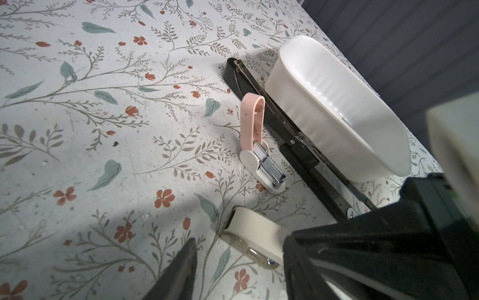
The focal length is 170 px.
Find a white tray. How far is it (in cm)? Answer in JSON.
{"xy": [371, 130], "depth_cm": 32.8}
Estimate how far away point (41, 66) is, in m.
0.16
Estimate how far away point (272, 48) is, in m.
0.37
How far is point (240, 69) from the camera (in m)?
0.24
